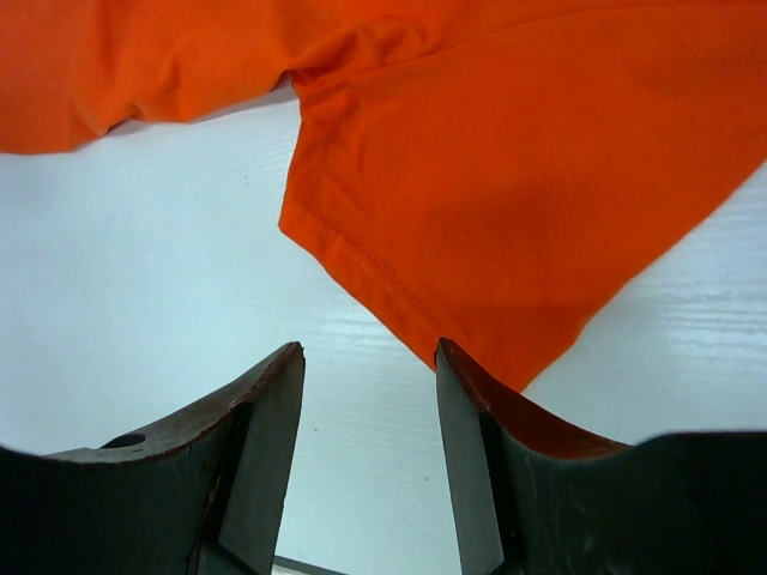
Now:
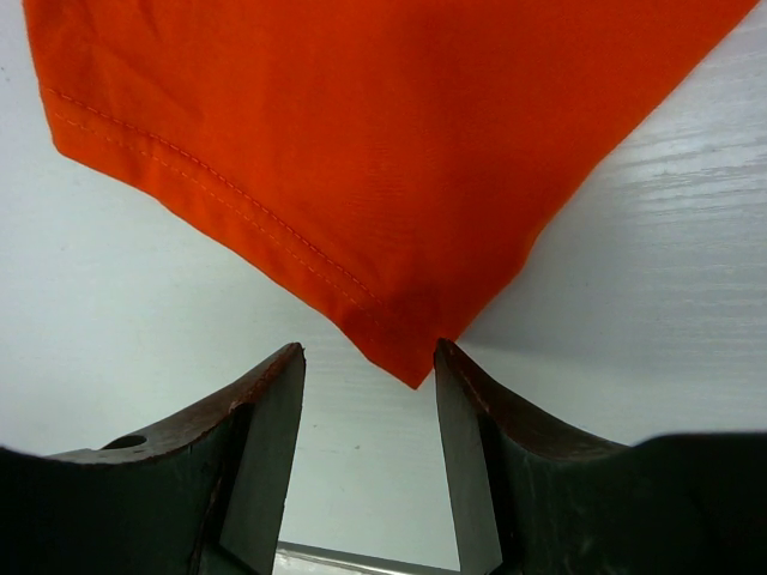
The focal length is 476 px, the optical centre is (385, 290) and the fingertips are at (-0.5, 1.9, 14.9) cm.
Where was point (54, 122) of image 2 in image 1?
[285, 213]
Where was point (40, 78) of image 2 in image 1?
[287, 188]
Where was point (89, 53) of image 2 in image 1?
[319, 178]
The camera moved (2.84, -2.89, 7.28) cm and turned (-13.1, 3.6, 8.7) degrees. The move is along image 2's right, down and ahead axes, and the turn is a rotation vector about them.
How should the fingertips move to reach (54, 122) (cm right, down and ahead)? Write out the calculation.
In image 1: (285, 213)
Lens distortion: small
With the camera's turn undone = (285, 213) rotated by (13.1, -3.6, -8.7) degrees = (226, 113)
Shift in x = 226 - 54 = 172 px
Pixels from centre = 226 - 385 = -159 px
Depth = (focal length * move right - pixels from centre * move ahead) / shift = (476 * 2.84 - (-159) * 7.28) / 172 = (1351.84 - (-1157.52)) / 172 = 2509.36 / 172 = 14.6 cm
Right of the camera ~ -10.3 cm
Down from the camera ~ -5.2 cm
Offset = (right, down, depth) - fingertips = (-10.3, -5.2, 14.6) - (-0.5, 1.9, 14.9) = (-9.8, -7.1, -0.3) cm
Between the fingers? no
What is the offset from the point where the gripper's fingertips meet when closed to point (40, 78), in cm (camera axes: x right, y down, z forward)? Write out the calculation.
In image 1: (287, 188)
Lens distortion: small
With the camera's turn undone = (287, 188) rotated by (13.1, -3.6, -8.7) degrees = (222, 84)
Shift in x = 222 - 40 = 182 px
Pixels from centre = 222 - 385 = -163 px
Depth = (focal length * move right - pixels from centre * move ahead) / shift = (476 * 2.84 - (-163) * 7.28) / 182 = (1351.84 - (-1186.64)) / 182 = 2538.48 / 182 = 13.9 cm
Right of the camera ~ -10.2 cm
Down from the camera ~ -6.4 cm
Offset = (right, down, depth) - fingertips = (-10.2, -6.4, 13.9) - (-0.5, 1.9, 14.9) = (-9.7, -8.3, -1.0) cm
Between the fingers? no
